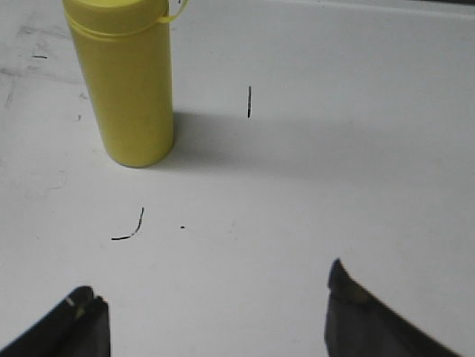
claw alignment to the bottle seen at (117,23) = left: 5 cm, up: 7 cm
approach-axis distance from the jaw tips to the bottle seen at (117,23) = 17 cm
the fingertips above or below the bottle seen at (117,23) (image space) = below
